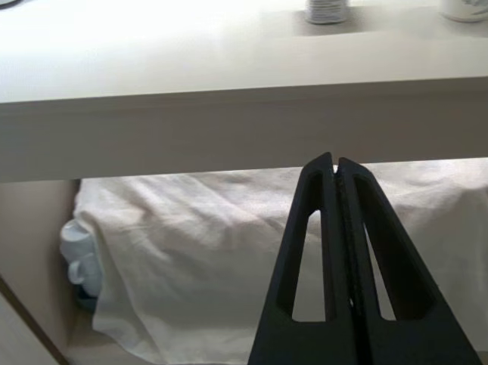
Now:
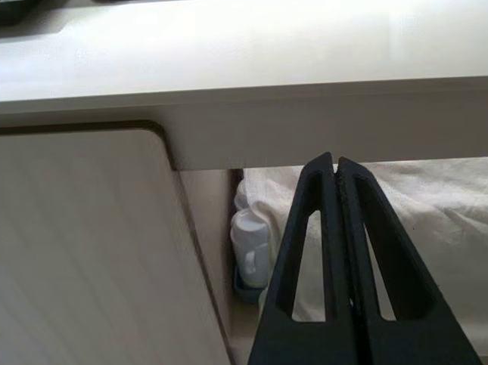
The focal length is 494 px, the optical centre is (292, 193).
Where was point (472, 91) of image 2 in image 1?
[177, 108]
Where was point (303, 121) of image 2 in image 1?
[23, 138]
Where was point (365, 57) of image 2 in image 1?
[86, 74]
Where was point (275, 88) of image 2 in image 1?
out of view
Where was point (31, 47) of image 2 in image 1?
out of view
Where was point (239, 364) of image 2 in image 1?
out of view
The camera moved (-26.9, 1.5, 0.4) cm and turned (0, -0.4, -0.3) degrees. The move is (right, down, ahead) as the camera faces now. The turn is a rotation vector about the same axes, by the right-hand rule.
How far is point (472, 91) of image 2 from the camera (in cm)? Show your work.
Same point in image 1: (177, 108)
Lens distortion: small
With the camera's turn undone = (177, 108) rotated by (0, 0.4, 0.3) degrees = (181, 108)
Shift in x = 181 - 472 = -291 px
Pixels from centre = 181 - 292 = -111 px
Depth = (focal length × move right - pixels from centre × move ahead) / shift = (494 × (-26.9) - (-111) × 0.4) / (-291) = (-13288.6 - (-44.4)) / (-291) = -13244.2 / (-291) = 45.5 cm
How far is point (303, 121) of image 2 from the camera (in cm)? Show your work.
Same point in image 1: (23, 138)
Lens distortion: small
With the camera's turn undone = (23, 138) rotated by (0, 0.4, 0.3) degrees = (28, 137)
Shift in x = 28 - 303 = -275 px
Pixels from centre = 28 - 292 = -264 px
Depth = (focal length × move right - pixels from centre × move ahead) / shift = (494 × (-26.9) - (-264) × 0.4) / (-275) = (-13288.6 - (-105.6)) / (-275) = -13183 / (-275) = 47.9 cm
